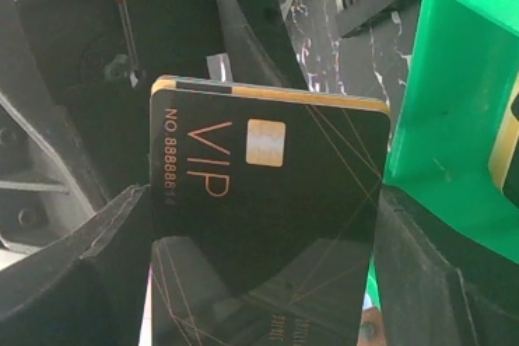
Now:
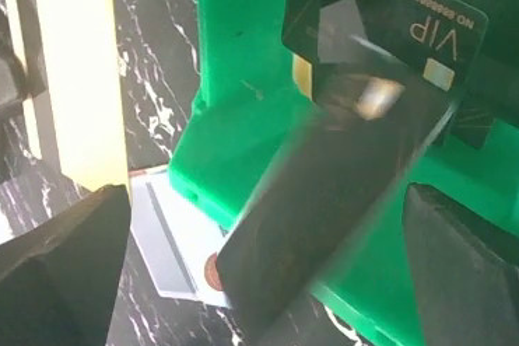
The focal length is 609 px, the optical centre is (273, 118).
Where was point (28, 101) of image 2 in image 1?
hidden
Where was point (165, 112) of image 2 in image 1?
hidden
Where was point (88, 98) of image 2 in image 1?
hidden
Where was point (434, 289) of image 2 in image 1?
on the gripper
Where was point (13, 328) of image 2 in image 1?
on the gripper
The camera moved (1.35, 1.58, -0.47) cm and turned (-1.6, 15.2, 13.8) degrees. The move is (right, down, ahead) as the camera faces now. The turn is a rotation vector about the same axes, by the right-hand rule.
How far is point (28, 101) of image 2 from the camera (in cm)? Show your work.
In image 1: hidden, so can't triangulate
Depth by eye ≈ 19.1 cm
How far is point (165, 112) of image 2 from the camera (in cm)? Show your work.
In image 1: hidden, so can't triangulate
Depth by eye ≈ 38.9 cm
